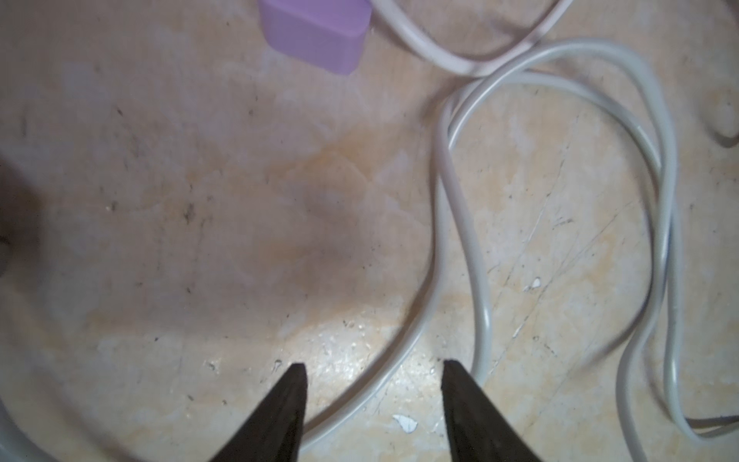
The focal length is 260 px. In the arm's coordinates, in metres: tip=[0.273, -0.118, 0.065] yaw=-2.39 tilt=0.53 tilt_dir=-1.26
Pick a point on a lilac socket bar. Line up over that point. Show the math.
Lilac socket bar: at (316, 31)
Spot straight below the gripper: (350, 324)
Offset right in the image ≈ -0.019 m
Offset up in the image ≈ 0.131 m
Image right, in the arm's axes = (cos(yaw), sin(yaw)) = (cos(-2.39), sin(-2.39)) = (-0.731, -0.683)
Image up, in the arm's axes = (-sin(yaw), cos(yaw)) = (0.683, -0.731)
Move = offset right · image right + offset up · image up = -0.019 · (-0.731, -0.683) + 0.131 · (0.683, -0.731) = (0.103, -0.083) m
Goal = tip + move = (0.273, -0.118) + (0.103, -0.083) = (0.376, -0.201) m
Length of the move = √(0.103² + (-0.083)²) = 0.132 m
Lined up before the move (within 0.02 m)? 0.132 ≥ 0.02, so no
